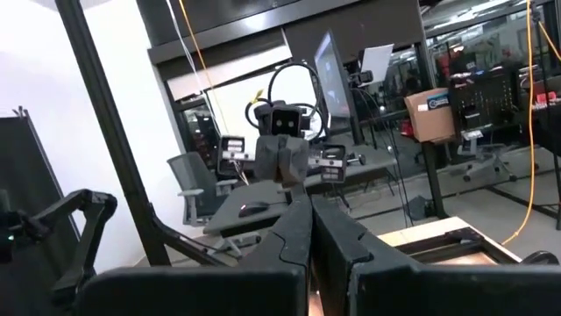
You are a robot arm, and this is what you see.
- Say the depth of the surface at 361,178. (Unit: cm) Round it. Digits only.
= 106
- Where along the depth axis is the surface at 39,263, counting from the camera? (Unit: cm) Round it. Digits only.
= 197
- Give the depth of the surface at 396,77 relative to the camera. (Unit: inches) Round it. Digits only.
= 132
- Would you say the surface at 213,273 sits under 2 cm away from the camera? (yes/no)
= No.
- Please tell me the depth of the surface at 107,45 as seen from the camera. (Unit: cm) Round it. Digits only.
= 312
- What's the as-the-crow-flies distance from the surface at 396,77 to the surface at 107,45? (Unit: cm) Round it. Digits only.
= 333
